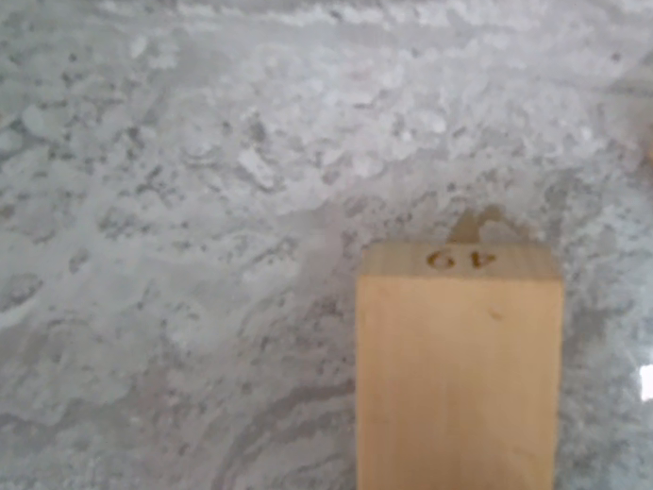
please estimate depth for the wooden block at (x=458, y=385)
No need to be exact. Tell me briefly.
Somewhere near 7 cm.

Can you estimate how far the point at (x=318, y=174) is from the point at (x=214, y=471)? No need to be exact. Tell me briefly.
Best guess: 5 cm.

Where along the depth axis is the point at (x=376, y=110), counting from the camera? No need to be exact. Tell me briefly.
8 cm.

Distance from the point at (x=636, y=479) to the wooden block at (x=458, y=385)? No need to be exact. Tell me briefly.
Roughly 4 cm.

